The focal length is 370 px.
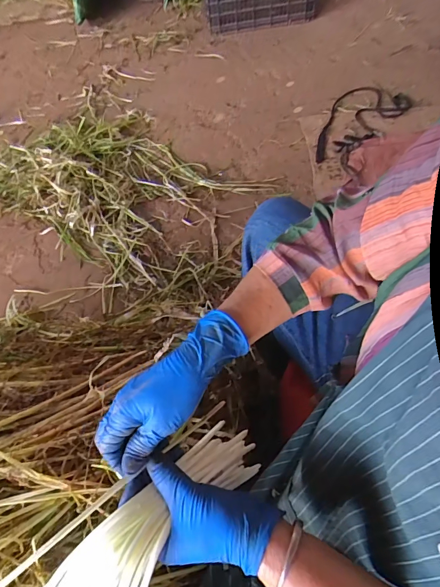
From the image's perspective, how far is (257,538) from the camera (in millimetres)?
283

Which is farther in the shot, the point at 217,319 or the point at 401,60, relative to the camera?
the point at 401,60

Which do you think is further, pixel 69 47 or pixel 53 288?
pixel 69 47

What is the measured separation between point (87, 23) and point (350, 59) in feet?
3.93

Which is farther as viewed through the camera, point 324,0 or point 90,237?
point 324,0

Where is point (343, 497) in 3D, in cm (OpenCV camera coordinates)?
(12.0, 19.8, 35.6)

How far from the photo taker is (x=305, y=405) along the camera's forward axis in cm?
57.9

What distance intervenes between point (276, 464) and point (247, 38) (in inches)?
66.07

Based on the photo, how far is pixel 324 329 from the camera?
51.0 cm

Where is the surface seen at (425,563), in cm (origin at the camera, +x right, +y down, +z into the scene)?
(14.8, 19.4, 26.5)

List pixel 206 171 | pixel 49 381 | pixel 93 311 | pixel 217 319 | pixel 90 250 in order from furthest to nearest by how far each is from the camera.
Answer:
1. pixel 206 171
2. pixel 90 250
3. pixel 93 311
4. pixel 49 381
5. pixel 217 319

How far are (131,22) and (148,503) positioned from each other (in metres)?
1.98

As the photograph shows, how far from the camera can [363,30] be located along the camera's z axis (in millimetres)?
1458

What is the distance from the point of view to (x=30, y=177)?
1.16 meters

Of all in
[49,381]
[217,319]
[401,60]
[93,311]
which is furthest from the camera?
[401,60]

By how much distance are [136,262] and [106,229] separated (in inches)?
6.20

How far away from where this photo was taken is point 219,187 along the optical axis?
113.6 centimetres

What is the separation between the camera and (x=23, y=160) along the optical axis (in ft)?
3.94

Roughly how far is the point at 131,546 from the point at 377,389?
23.4 cm

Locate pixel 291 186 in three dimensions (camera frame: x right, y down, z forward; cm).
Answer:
(21.6, -32.6, 111.7)

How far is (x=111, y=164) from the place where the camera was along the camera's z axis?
1.21m

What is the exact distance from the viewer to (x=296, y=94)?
134.7 cm

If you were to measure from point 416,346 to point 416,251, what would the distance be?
0.08 metres
